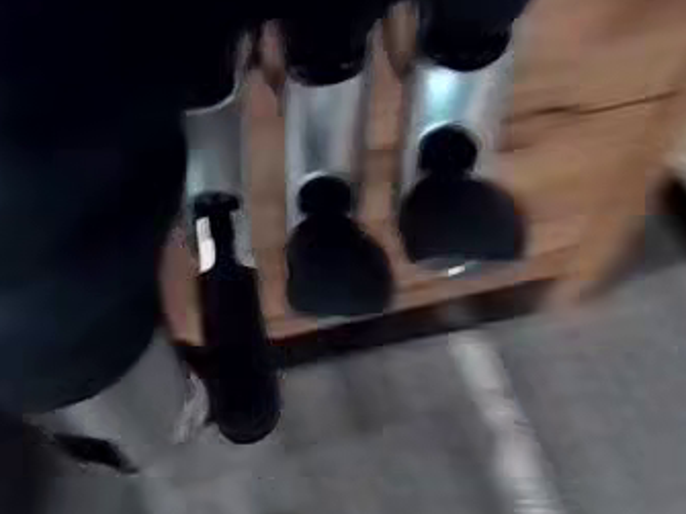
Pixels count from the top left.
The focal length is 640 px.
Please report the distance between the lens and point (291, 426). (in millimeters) 695 mm
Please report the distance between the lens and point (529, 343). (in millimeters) 761 mm
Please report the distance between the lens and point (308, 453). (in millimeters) 677 mm
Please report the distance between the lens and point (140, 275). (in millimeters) 117 mm
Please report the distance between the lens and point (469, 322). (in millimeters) 776 mm
